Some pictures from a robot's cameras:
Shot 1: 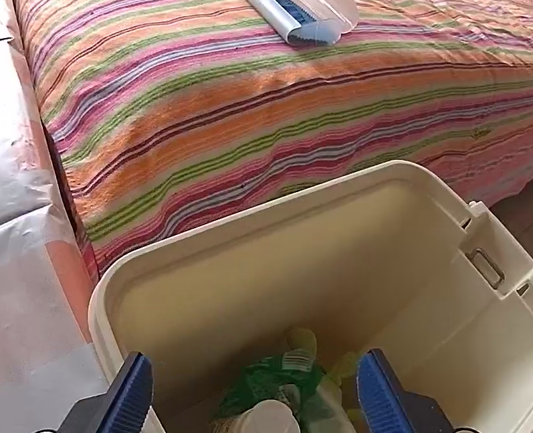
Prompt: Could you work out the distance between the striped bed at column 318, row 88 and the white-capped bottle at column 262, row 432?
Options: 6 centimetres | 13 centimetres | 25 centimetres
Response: 25 centimetres

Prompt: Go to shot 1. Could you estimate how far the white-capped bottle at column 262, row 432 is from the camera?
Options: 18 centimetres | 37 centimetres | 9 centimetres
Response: 18 centimetres

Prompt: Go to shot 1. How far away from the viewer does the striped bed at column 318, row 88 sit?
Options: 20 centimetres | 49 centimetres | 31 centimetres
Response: 31 centimetres

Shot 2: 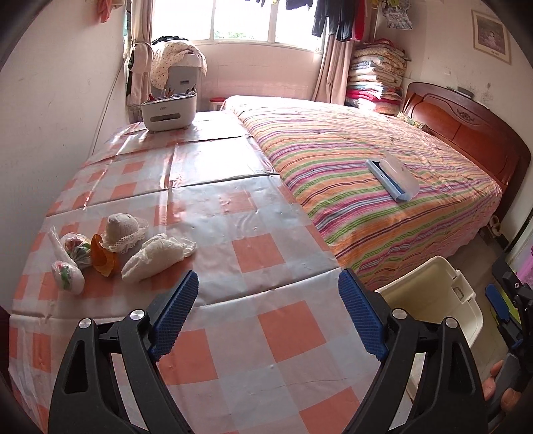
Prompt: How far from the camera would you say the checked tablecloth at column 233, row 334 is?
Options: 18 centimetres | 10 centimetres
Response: 18 centimetres

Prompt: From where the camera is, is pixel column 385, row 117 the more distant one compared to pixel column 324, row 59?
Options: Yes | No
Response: No

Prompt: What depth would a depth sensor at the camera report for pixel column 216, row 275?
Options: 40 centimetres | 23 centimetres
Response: 23 centimetres

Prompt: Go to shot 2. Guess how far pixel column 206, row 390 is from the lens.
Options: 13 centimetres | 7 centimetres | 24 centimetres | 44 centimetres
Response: 13 centimetres

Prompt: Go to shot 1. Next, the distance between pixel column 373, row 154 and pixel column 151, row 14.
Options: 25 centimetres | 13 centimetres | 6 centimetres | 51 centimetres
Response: 25 centimetres

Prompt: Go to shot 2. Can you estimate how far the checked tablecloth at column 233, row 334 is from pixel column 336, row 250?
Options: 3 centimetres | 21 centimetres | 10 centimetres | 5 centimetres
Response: 21 centimetres

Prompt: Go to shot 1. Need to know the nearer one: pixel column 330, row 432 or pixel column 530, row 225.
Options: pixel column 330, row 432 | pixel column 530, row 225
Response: pixel column 330, row 432

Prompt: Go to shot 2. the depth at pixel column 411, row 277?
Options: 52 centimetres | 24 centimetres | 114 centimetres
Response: 24 centimetres

